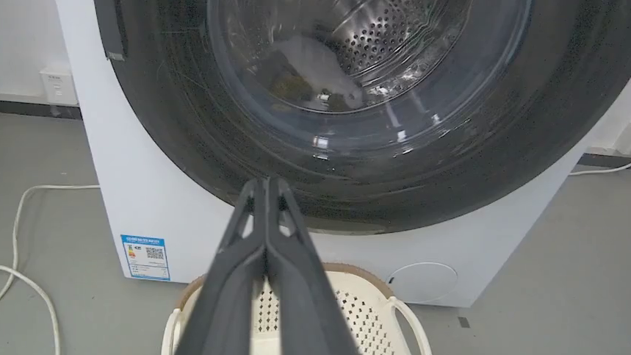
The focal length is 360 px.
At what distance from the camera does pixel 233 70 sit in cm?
38.9

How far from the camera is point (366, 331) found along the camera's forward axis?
0.550 metres

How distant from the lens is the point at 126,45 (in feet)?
1.045

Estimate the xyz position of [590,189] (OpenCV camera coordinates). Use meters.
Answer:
(0.764, 0.034, 1.073)

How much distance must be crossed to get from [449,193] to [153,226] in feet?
1.326

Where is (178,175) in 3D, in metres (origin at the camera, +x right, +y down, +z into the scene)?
(-0.182, -0.002, 0.457)

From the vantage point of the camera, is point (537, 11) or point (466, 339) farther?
point (466, 339)

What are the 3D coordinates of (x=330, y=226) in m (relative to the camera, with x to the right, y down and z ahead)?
(0.018, 0.063, 0.462)

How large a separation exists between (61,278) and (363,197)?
0.565m

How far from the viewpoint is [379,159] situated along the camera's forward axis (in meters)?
0.429

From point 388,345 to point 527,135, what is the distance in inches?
12.62

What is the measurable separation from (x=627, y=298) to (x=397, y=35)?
77.5 centimetres

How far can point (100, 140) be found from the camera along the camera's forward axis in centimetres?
41.6

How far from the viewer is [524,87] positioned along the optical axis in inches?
14.53

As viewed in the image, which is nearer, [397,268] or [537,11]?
[537,11]

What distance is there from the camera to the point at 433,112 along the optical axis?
0.436 metres

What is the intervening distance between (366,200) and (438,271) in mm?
239

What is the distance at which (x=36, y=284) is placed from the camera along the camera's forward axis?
0.586 m

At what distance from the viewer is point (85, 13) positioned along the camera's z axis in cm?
32.3

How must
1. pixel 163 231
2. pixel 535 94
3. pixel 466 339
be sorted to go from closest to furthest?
pixel 535 94, pixel 163 231, pixel 466 339

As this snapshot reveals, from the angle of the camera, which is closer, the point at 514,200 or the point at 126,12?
the point at 126,12

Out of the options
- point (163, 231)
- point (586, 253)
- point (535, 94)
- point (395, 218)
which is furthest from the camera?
point (586, 253)

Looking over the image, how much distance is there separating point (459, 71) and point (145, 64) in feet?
1.112
